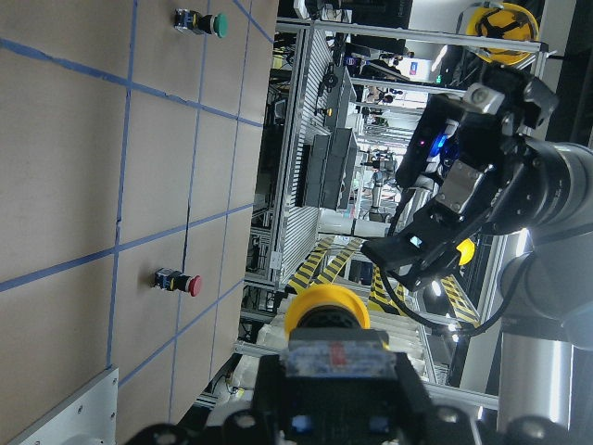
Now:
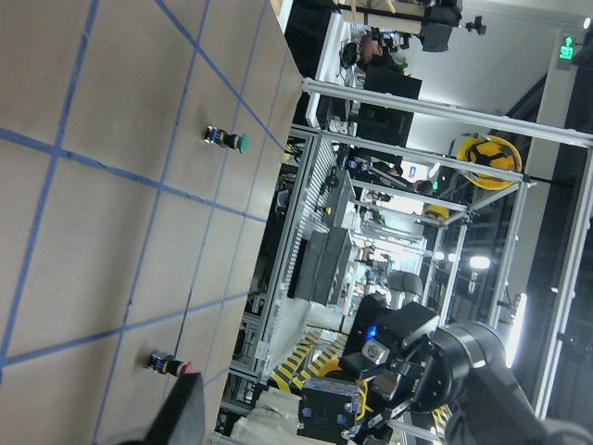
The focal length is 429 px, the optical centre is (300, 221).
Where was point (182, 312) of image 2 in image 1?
[182, 227]
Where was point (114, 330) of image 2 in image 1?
[106, 250]
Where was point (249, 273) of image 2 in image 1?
[252, 182]
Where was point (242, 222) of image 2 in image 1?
[235, 127]
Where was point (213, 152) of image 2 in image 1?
[189, 42]
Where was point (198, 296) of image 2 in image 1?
[198, 209]
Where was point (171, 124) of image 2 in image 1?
[128, 4]
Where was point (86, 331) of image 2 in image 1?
[73, 254]
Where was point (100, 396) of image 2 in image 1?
[105, 319]
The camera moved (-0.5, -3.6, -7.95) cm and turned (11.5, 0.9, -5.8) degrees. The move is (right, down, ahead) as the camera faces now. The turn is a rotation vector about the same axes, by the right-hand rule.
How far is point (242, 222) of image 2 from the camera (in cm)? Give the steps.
In image 1: (235, 127)
Lens distortion: small
Corrected for the turn = (235, 127) rotated by (-11.5, -0.9, 5.8) degrees = (235, 208)
Disparity in y = 208 - 222 = -14 px
Pixels from centre = 208 - 221 = -13 px
Depth = (focal length · move down - pixels from centre · move ahead) / disparity = (429 · (-3.6) - (-13) · (-7.95)) / (-14) = (-1544.4 - 103.35) / (-14) = -1647.75 / (-14) = 117.7 cm
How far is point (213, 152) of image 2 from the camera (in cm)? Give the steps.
In image 1: (189, 42)
Lens distortion: small
Corrected for the turn = (189, 42) rotated by (-11.5, -0.9, 5.8) degrees = (202, 126)
Disparity in y = 126 - 152 = -26 px
Pixels from centre = 126 - 221 = -95 px
Depth = (focal length · move down - pixels from centre · move ahead) / disparity = (429 · (-3.6) - (-95) · (-7.95)) / (-26) = (-1544.4 - 755.25) / (-26) = -2299.65 / (-26) = 88.4 cm
